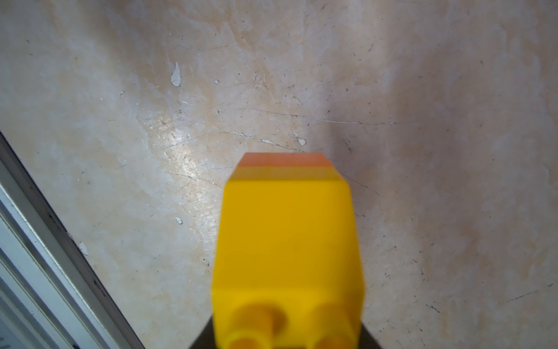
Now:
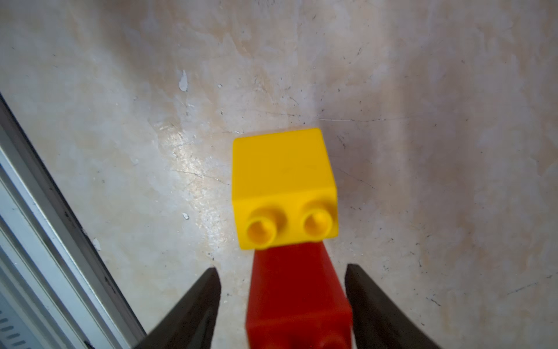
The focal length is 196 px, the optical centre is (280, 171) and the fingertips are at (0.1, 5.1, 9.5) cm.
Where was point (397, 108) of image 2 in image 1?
[408, 110]
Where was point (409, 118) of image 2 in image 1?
[420, 122]
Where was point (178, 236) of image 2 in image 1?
[171, 241]
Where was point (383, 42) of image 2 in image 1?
[397, 38]
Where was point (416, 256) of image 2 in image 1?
[419, 264]
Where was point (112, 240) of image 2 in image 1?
[99, 244]
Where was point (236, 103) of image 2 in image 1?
[234, 101]
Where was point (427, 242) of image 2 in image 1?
[430, 251]
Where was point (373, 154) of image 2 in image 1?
[380, 159]
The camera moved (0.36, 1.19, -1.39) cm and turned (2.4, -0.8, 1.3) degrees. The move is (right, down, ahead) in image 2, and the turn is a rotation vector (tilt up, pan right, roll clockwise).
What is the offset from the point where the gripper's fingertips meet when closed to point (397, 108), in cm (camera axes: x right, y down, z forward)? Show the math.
In image 1: (408, 110)
Lens distortion: small
Corrected for the turn = (408, 110) rotated by (-2.4, 0.8, -1.3) degrees = (409, 115)
Shift in x = 409 − 397 = 12 px
Pixels from centre = 409 − 280 = 129 px
Depth = (focal length × move right − pixels from centre × move ahead) / shift = (196 × 0.36 − 129 × (-1.39)) / 12 = (70.56 − (-179.31)) / 12 = 249.87 / 12 = 20.8 cm
Right of the camera ≈ 12.3 cm
Down from the camera ≈ -6.3 cm
From the fingertips = (right, down, depth) − fingertips = (12.3, -6.3, 20.8) − (0.1, 5.1, 9.5) = (12.2, -11.4, 11.3) cm
If I closed now, would that point be between the fingertips? no
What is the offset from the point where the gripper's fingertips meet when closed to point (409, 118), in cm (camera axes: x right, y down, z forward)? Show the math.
In image 1: (420, 122)
Lens distortion: small
Corrected for the turn = (420, 122) rotated by (-2.4, 0.8, -1.3) degrees = (422, 127)
Shift in x = 422 − 409 = 13 px
Pixels from centre = 422 − 280 = 142 px
Depth = (focal length × move right − pixels from centre × move ahead) / shift = (196 × 0.36 − 142 × (-1.39)) / 13 = (70.56 − (-197.38)) / 13 = 267.94 / 13 = 20.6 cm
Right of the camera ≈ 13.5 cm
Down from the camera ≈ -5.1 cm
From the fingertips = (right, down, depth) − fingertips = (13.5, -5.1, 20.6) − (0.1, 5.1, 9.5) = (13.4, -10.2, 11.1) cm
If I closed now, would that point be between the fingertips? no
